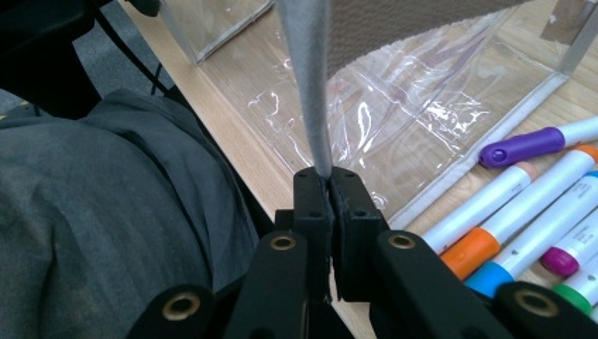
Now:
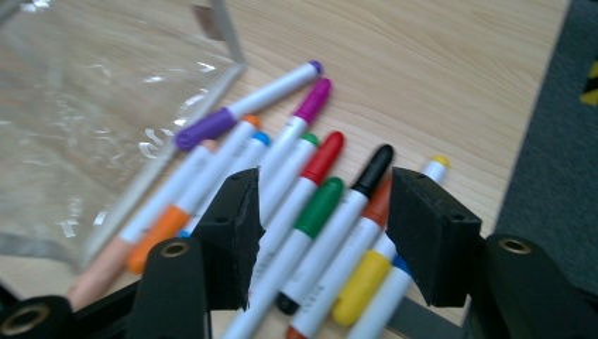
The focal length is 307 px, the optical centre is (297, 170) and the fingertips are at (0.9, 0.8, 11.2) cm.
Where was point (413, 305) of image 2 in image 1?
out of view
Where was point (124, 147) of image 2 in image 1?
[422, 143]
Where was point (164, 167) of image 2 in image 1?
[459, 178]
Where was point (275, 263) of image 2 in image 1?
out of view
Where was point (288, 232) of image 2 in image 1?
out of view
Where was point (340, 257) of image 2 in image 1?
out of view
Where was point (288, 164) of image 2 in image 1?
out of view
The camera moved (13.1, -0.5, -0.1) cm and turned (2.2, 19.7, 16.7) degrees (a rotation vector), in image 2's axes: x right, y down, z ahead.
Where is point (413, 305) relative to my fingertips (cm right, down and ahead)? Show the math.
In image 1: out of view, so can't triangulate
Depth by eye ≈ 18.9 cm
Right of the camera = (x − centre x) × depth / focal length = (413 − 297) × 18.9 / 307 = 7.1 cm
Down from the camera = (y − centre y) × depth / focal length = (305 − 170) × 18.9 / 307 = 8.3 cm
From the fingertips = (right, down, depth) − fingertips = (7.1, 8.3, 18.9) − (0.9, 0.8, 11.2) = (6.2, 7.5, 7.7) cm
Is that point where the fingertips would close? no
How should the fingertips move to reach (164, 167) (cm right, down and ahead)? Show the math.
In image 1: (459, 178)
Lens distortion: small
Corrected for the turn = (459, 178) rotated by (-2.2, -19.7, -16.7) degrees = (340, 161)
Disparity in x = 340 − 164 = 176 px
Pixels from centre = 340 − 297 = 43 px
Depth = (focal length × move right − pixels from centre × move ahead) / disparity = (307 × 13.1 − 43 × (-0.1)) / 176 = (4021.7 − (-4.3)) / 176 = 4026 / 176 = 22.9 cm
Right of the camera = (x − centre x) × depth / focal length = (164 − 297) × 22.9 / 307 = -9.9 cm
Down from the camera = (y − centre y) × depth / focal length = (167 − 170) × 22.9 / 307 = -0.2 cm
From the fingertips = (right, down, depth) − fingertips = (-9.9, -0.2, 22.9) − (0.9, 0.8, 11.2) = (-10.8, -1.0, 11.7) cm
Is that point where the fingertips would close? no
